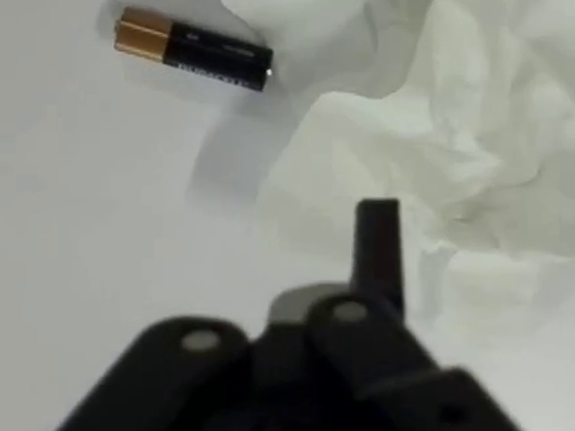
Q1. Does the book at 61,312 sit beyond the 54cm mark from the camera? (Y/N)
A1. no book in view

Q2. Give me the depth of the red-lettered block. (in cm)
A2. not in frame

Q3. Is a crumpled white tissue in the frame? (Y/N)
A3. Y

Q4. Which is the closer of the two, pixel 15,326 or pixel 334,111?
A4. pixel 334,111

